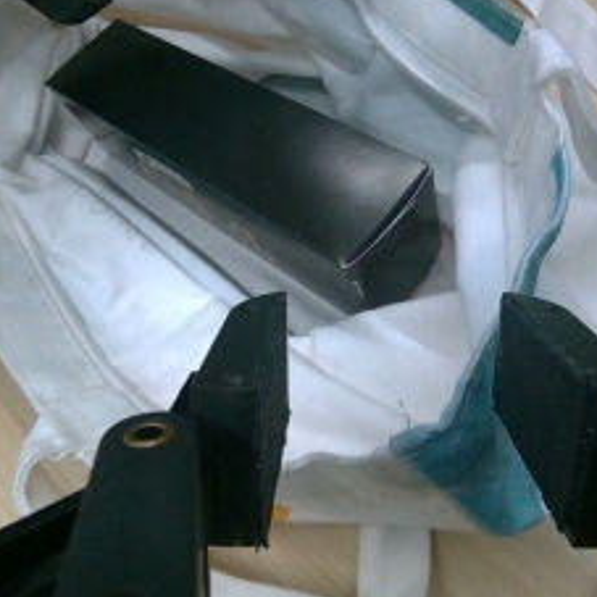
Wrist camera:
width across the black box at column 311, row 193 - 8 cm.
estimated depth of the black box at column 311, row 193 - 20 cm.
